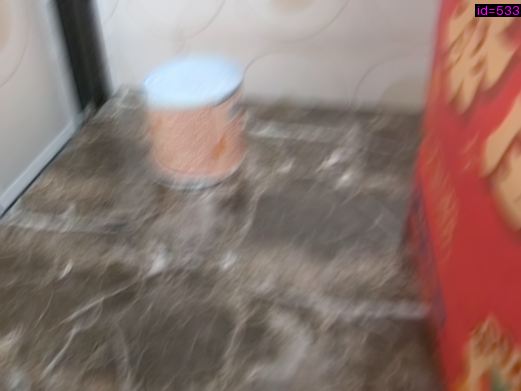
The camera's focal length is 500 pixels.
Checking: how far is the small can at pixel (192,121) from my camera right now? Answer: 338 mm
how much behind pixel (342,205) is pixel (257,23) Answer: 123 mm
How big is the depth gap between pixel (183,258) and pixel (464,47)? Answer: 107 mm
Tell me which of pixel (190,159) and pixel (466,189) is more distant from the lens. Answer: pixel (190,159)
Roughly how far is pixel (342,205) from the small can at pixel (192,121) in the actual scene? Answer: 114 mm
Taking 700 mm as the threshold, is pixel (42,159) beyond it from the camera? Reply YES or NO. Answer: NO
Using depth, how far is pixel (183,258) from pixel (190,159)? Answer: 79 mm
